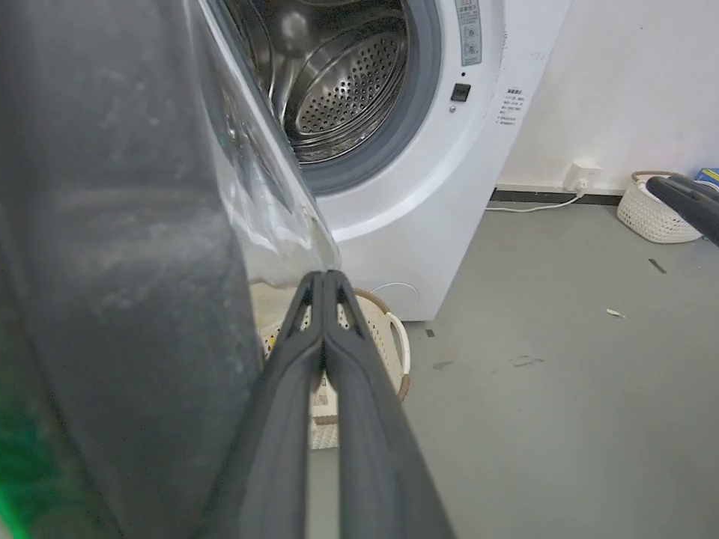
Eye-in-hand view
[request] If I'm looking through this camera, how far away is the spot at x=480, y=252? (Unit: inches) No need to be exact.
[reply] Roughly 41 in.
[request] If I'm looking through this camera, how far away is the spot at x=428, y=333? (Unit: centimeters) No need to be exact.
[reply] Roughly 80 cm.
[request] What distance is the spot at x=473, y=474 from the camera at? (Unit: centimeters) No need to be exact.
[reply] Roughly 60 cm.
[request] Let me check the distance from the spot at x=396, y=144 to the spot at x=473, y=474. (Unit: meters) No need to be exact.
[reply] Roughly 0.53 m.
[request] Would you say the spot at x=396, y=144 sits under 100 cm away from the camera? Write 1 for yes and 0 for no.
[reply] 1
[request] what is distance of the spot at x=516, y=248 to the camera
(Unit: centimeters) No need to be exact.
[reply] Roughly 109 cm.
